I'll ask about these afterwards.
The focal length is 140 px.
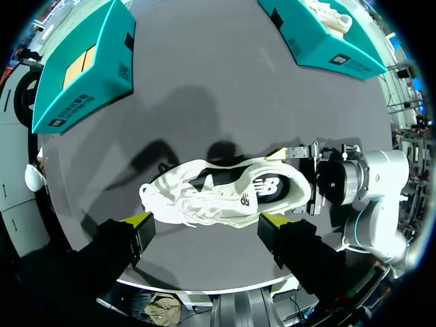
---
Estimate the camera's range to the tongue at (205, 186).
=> 21.3 centimeters
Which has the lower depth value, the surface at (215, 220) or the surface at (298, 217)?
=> The surface at (215, 220)
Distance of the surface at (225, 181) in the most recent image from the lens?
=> 21.8 centimeters
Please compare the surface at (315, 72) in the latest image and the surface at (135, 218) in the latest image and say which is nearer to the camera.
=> The surface at (135, 218) in the latest image
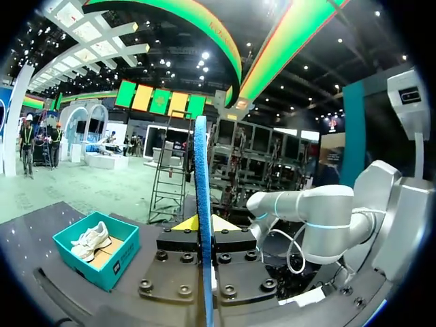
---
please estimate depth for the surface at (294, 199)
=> 35.5 centimeters
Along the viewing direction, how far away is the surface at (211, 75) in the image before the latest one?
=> 25.8 centimeters
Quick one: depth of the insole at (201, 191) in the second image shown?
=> 8.9 centimeters
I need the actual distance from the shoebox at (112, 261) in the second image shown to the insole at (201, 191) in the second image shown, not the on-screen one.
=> 55.9 centimeters
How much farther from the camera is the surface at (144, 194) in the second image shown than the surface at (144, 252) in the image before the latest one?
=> 304.0 centimeters
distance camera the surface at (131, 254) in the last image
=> 49.9 centimeters
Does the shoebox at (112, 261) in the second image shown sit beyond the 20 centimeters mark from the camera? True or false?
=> True
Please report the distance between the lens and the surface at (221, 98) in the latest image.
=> 658.9 centimeters
